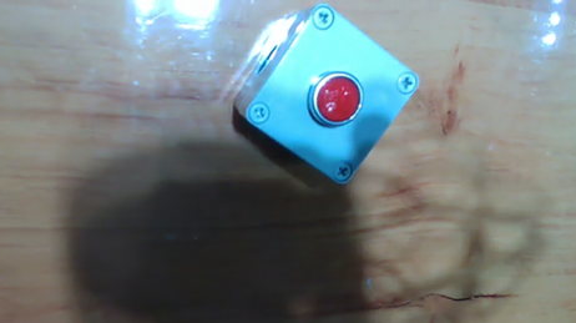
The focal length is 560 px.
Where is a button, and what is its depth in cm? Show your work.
Pixel: (337, 91)
Opposite edges: (336, 74), (336, 124)
Span in pixels = 124 - 74 = 50 px
Real span ~ 2.6 cm
Depth = focal length * real span / span in pixels = 560 * 2.6 / 50 = 29.1 cm
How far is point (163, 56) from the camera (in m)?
0.380
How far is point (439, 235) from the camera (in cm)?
44.0
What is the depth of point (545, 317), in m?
0.472
